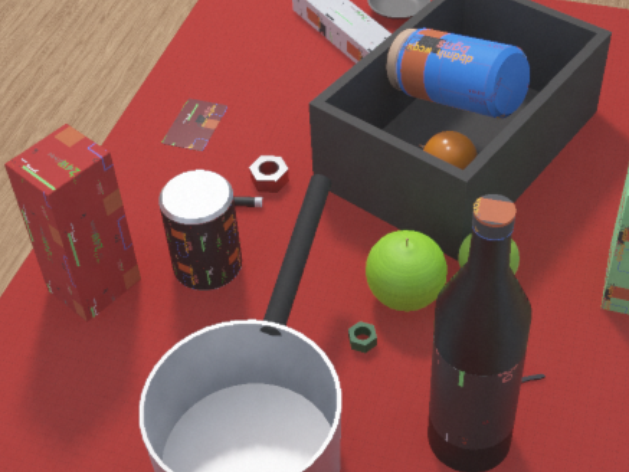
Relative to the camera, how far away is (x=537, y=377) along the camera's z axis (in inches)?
39.51

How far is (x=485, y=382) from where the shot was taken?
0.838m

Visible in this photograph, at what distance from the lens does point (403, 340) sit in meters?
1.043

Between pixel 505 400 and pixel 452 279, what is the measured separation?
12.4 cm

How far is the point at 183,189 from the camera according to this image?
1.043 m

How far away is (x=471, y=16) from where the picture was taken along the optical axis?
1276 mm

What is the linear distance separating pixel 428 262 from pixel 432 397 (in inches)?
6.30

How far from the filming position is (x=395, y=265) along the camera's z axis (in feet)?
3.339

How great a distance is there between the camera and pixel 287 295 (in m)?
0.960

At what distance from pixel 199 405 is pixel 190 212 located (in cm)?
18.4

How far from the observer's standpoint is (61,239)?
38.63 inches

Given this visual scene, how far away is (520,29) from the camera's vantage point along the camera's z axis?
4.062ft

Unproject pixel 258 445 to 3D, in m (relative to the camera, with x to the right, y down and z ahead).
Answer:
(-0.051, 0.190, 0.967)

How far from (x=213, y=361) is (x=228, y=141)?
356 millimetres

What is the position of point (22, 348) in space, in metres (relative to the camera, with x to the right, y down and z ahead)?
(-0.292, 0.112, 1.057)

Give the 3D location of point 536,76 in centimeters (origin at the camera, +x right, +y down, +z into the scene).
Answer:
(27.2, -19.5, 126.9)
